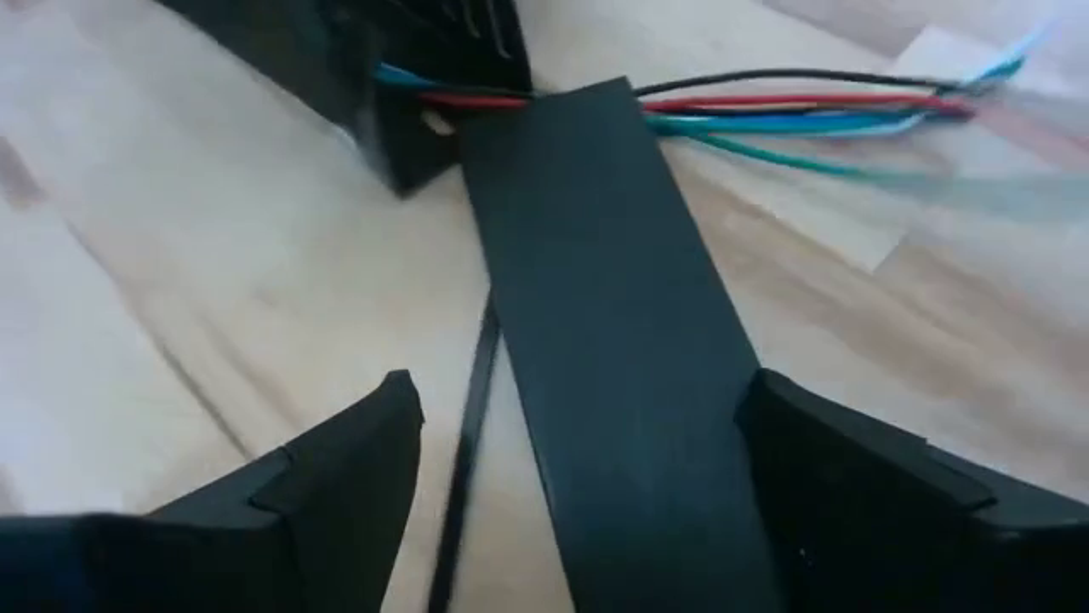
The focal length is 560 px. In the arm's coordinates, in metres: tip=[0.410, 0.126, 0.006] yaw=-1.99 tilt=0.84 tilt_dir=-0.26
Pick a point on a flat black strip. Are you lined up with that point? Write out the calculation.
Flat black strip: pixel (606, 324)
Going straight down, the gripper lands at: (598, 406)
Error right in the image ≈ 0.003 m
Error up in the image ≈ 0.019 m
Image right, in the arm's axes = (cos(yaw), sin(yaw)) = (cos(-1.99), sin(-1.99)) = (-0.407, -0.913)
Image up, in the arm's axes = (-sin(yaw), cos(yaw)) = (0.913, -0.407)
Move = error right × image right + error up × image up = 0.003 × (-0.407, -0.913) + 0.019 × (0.913, -0.407) = (0.016, -0.010) m
New position = tip + move = (0.410, 0.126) + (0.016, -0.010) = (0.426, 0.116) m
Distance to move = √(0.016² + (-0.010)²) = 0.019 m
Lined up (within 0.02 m)? 0.019 < 0.02, so yes
